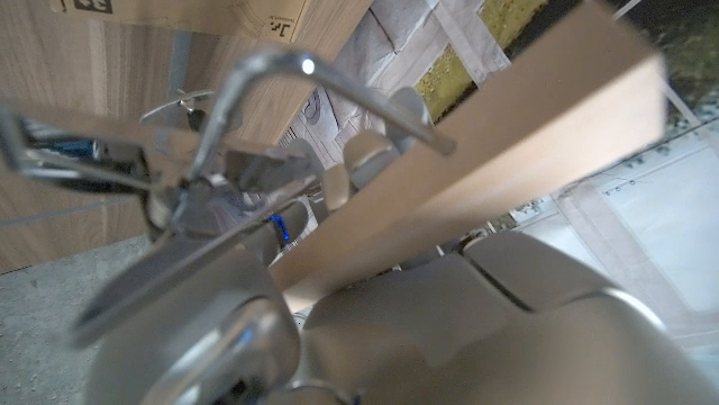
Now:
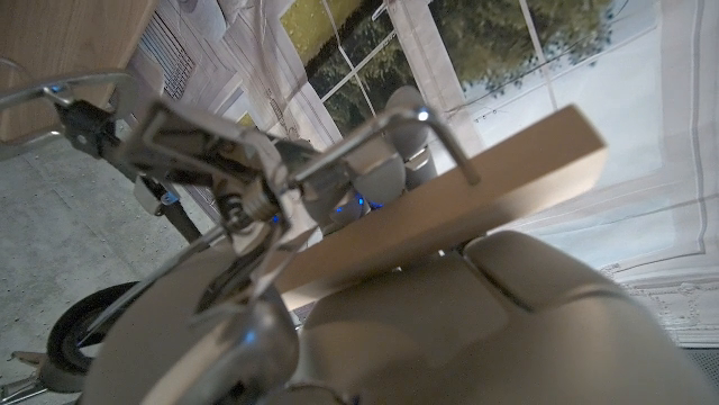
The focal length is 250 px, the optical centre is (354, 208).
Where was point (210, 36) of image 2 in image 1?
[325, 139]
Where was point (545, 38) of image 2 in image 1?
[694, 100]
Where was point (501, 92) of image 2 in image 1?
[639, 161]
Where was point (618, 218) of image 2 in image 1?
out of view
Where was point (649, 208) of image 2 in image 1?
out of view
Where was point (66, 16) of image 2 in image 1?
[240, 136]
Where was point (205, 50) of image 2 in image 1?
[320, 149]
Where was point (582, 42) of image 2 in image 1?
out of view
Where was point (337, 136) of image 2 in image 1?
hidden
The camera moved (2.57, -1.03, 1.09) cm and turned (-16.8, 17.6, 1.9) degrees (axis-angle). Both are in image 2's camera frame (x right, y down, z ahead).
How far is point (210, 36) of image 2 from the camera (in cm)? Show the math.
Same point in image 1: (325, 139)
Lens distortion: small, but non-square pixels can throw off triangulation
Depth ≈ 46.0 cm
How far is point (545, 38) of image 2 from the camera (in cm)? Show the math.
Same point in image 1: (694, 100)
Lens distortion: small, but non-square pixels can throw off triangulation
Depth ≈ 24.0 cm
